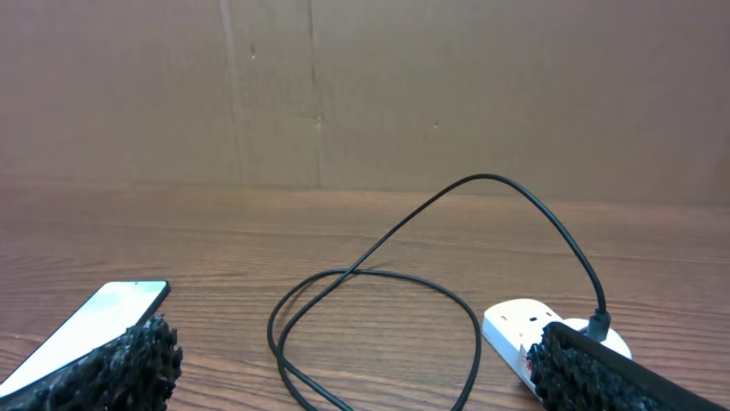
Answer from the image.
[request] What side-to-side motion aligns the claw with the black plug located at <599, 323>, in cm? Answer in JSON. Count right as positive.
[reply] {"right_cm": 15.9}
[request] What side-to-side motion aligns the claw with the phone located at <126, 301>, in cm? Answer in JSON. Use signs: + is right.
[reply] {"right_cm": -24.4}
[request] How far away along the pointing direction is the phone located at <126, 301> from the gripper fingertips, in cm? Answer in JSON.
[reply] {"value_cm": 22.8}
